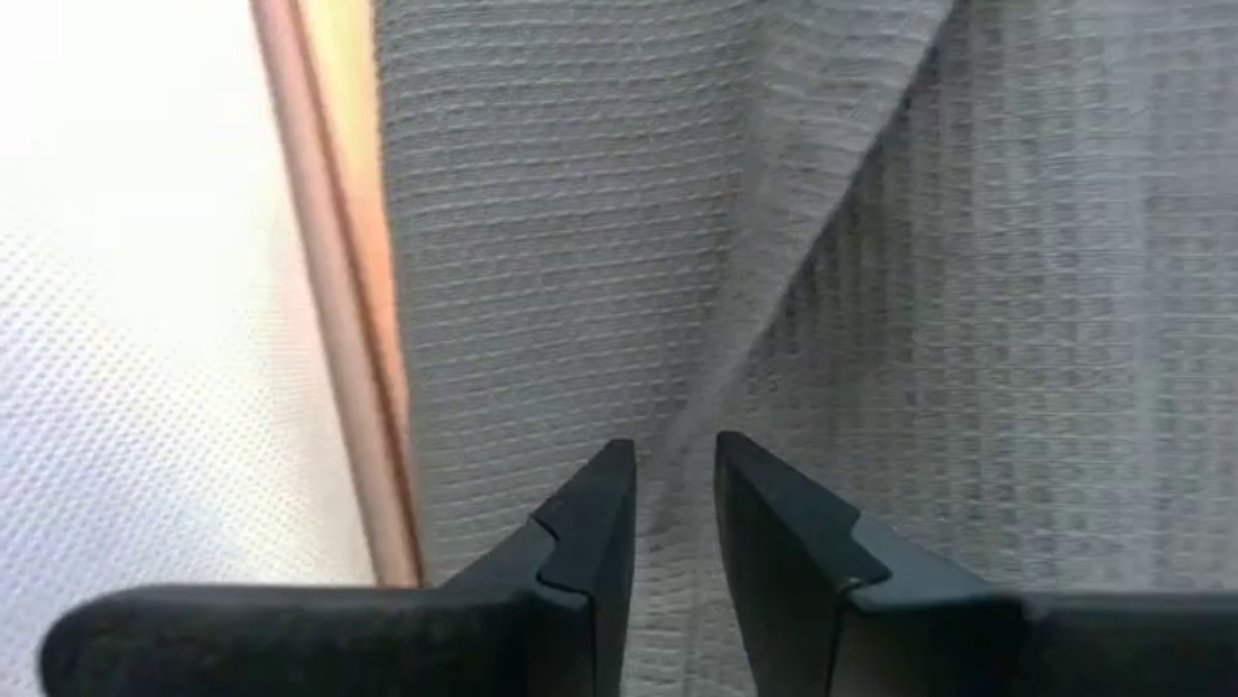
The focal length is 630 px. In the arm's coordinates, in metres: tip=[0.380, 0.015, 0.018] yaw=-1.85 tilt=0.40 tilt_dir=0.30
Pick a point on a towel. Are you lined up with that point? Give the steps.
Towel: at (676, 419)
Going straight down, the gripper lands at: (694, 447)
Gap right in the picture ≈ -0.004 m
Gap up in the picture ≈ 0.005 m
Picture right, in the arm's axes = (cos(yaw), sin(yaw)) = (cos(-1.85), sin(-1.85)) = (-0.276, -0.961)
Picture up, in the arm's axes = (-sin(yaw), cos(yaw)) = (0.961, -0.276)
Move = gap right × picture right + gap up × picture up = -0.004 × (-0.276, -0.961) + 0.005 × (0.961, -0.276) = (0.006, 0.002) m
New position = tip + move = (0.380, 0.015) + (0.006, 0.002) = (0.386, 0.017) m
Distance to move = √(0.006² + 0.002²) = 0.006 m
Lined up (within 0.02 m)? 0.006 < 0.02, so yes
